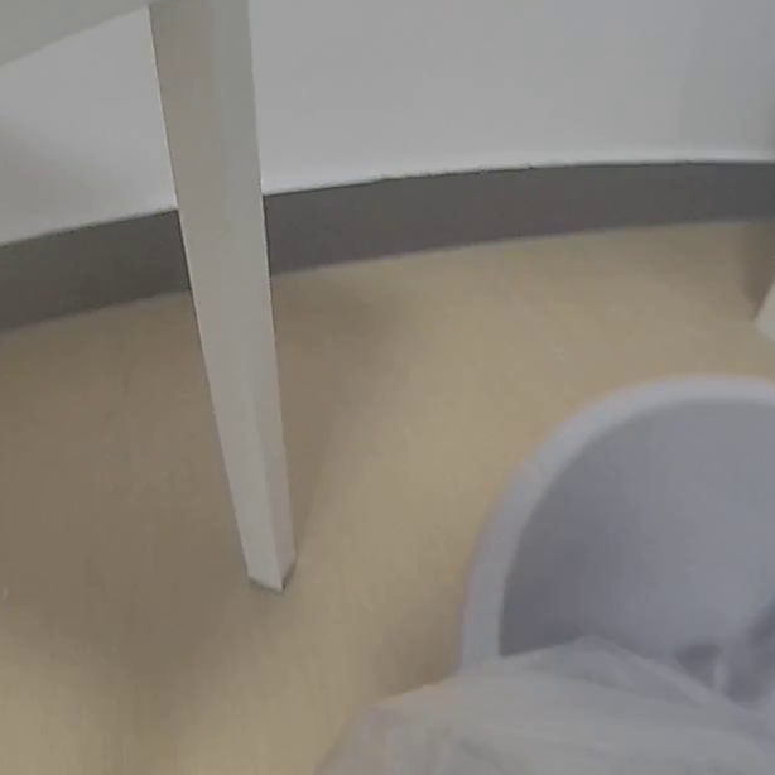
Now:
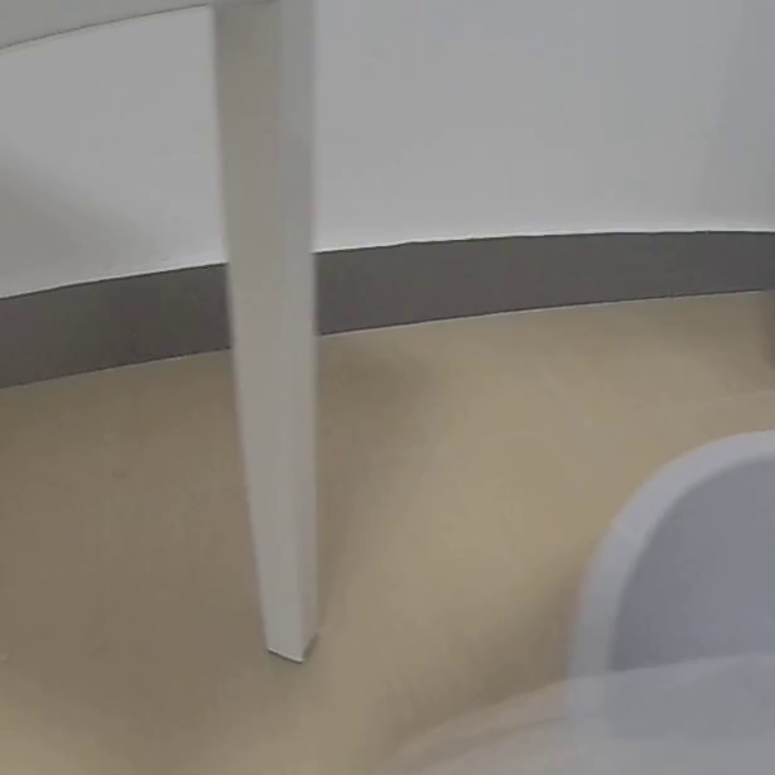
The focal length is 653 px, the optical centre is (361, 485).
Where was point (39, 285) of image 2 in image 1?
[20, 235]
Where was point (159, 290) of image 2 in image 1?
[138, 234]
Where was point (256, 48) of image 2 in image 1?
[193, 33]
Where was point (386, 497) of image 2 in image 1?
[360, 430]
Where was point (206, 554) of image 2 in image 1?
[189, 489]
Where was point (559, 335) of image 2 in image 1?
[536, 265]
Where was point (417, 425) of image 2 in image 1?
[391, 359]
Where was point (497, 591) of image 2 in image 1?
[465, 518]
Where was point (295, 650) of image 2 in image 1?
[274, 579]
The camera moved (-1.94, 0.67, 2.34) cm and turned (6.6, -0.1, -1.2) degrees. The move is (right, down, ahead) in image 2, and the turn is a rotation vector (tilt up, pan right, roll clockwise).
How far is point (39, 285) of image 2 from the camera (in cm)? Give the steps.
Match in image 1: (20, 235)
Lens distortion: too large to triangulate
Depth by eye ≈ 54.0 cm
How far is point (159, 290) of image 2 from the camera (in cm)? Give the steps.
Match in image 1: (138, 234)
Lens distortion: too large to triangulate
Depth by eye ≈ 57.7 cm
